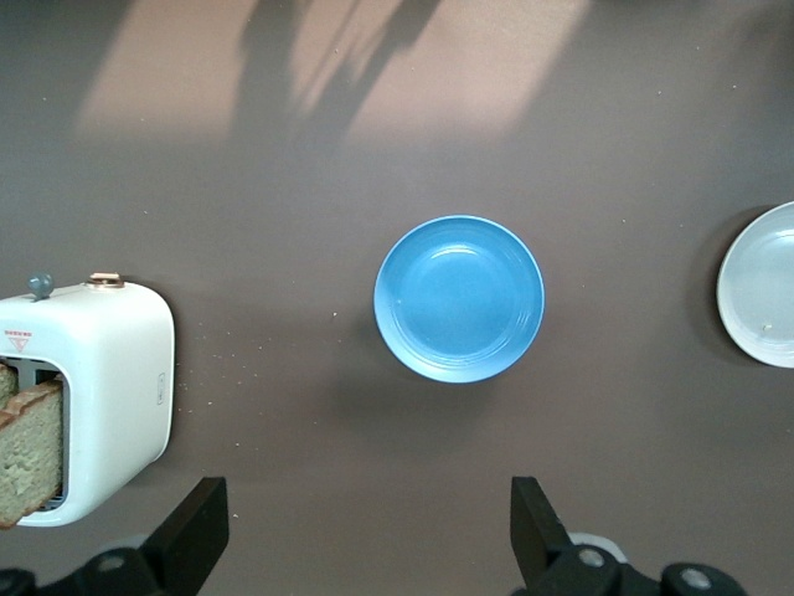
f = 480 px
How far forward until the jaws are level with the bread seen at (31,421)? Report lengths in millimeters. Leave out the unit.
246
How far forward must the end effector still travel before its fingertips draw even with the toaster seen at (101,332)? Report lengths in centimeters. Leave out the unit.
29.1
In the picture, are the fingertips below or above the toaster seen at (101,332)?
Below.
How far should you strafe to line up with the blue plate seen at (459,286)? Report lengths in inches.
3.1 to the right
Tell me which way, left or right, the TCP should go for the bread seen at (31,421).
left
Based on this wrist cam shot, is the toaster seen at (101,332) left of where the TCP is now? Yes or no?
Yes.
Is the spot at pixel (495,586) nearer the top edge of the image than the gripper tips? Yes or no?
No.
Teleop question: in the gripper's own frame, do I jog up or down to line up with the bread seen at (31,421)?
down
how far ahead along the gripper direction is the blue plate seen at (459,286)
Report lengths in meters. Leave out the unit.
0.421
